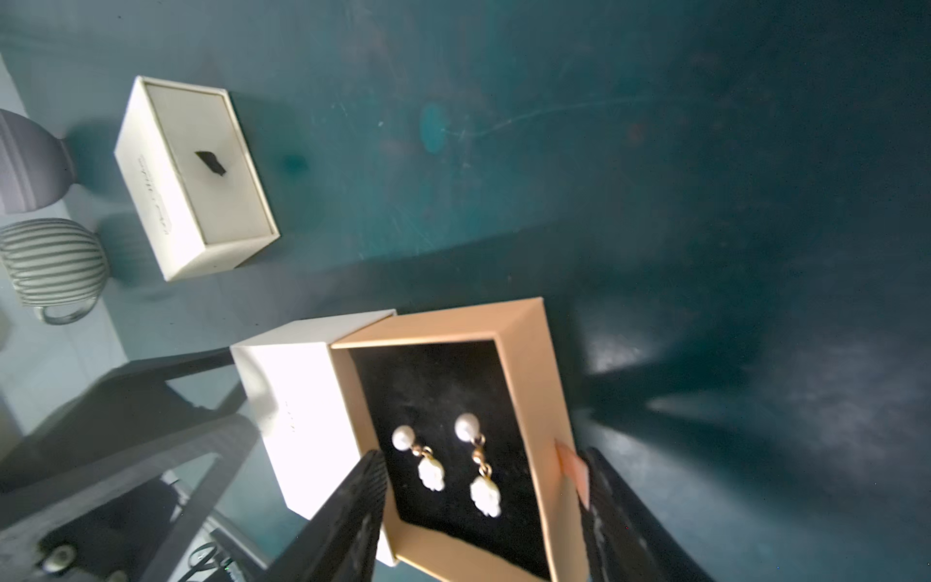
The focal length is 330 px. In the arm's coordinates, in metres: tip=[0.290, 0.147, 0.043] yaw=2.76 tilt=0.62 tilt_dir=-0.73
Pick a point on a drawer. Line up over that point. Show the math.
Drawer: at (524, 362)
Going straight down, the gripper lands at: (501, 436)
Offset right in the image ≈ 0.008 m
Offset up in the image ≈ 0.030 m
Image right, in the arm's axes = (cos(yaw), sin(yaw)) = (cos(2.76), sin(2.76)) = (-0.928, 0.372)
Image up, in the arm's axes = (-sin(yaw), cos(yaw)) = (-0.372, -0.928)
Move = offset right × image right + offset up × image up = 0.008 × (-0.928, 0.372) + 0.030 × (-0.372, -0.928) = (-0.019, -0.025) m
Goal = tip + move = (0.290, 0.147) + (-0.019, -0.025) = (0.271, 0.122) m
Length of the move = √((-0.019)² + (-0.025)²) = 0.031 m
Lined up before moving (within 0.02 m)? 0.031 ≥ 0.02, so no
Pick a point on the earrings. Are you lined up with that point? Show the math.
Earrings: at (485, 496)
Going straight down, the gripper lands at: (501, 436)
Offset right in the image ≈ -0.004 m
Offset up in the image ≈ -0.022 m
Image right, in the arm's axes = (cos(yaw), sin(yaw)) = (cos(2.76), sin(2.76)) = (-0.928, 0.372)
Image up, in the arm's axes = (-sin(yaw), cos(yaw)) = (-0.372, -0.928)
Move = offset right × image right + offset up × image up = -0.004 × (-0.928, 0.372) + (-0.022) × (-0.372, -0.928) = (0.012, 0.019) m
Goal = tip + move = (0.290, 0.147) + (0.012, 0.019) = (0.302, 0.166) m
Length of the move = √(0.012² + 0.019²) = 0.022 m
Lined up (within 0.02 m)? 0.022 ≥ 0.02, so no
